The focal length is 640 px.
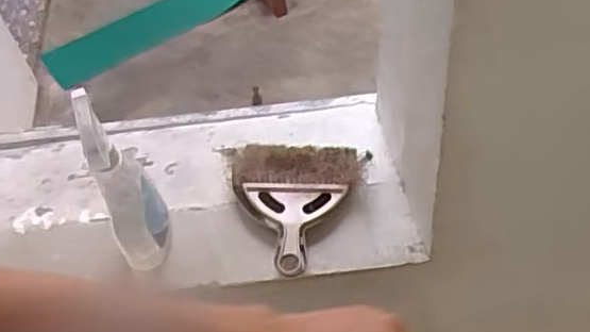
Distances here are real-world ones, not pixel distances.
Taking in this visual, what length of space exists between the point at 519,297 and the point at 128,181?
51.9cm

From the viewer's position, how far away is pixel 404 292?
0.794 meters

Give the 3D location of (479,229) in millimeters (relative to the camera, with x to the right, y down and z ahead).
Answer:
(222, 76, 760)

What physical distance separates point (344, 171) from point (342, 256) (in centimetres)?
10.8

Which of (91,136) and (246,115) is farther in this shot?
(246,115)

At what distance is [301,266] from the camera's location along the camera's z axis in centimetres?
74.8

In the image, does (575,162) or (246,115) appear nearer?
(575,162)

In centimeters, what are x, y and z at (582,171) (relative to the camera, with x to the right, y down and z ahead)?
(33.2, 0.7, 73.3)

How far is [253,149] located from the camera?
32.78 inches

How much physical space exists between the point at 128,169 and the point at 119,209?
0.045 m

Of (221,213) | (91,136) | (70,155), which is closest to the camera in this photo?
(91,136)

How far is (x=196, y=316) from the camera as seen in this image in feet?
1.287

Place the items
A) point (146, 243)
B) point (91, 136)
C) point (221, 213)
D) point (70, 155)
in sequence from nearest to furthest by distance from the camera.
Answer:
point (91, 136)
point (146, 243)
point (221, 213)
point (70, 155)

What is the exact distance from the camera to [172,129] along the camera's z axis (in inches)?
36.80

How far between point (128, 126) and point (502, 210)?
1.771 ft

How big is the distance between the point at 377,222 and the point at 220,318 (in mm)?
435

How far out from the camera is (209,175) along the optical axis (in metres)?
0.861

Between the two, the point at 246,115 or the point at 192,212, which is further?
the point at 246,115

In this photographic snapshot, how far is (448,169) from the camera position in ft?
2.298

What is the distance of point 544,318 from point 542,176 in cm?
25.1

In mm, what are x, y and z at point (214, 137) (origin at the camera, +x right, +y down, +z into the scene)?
(-117, -40, 927)

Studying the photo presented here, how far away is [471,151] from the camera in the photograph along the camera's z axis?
27.86 inches

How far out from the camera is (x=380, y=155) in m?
0.864
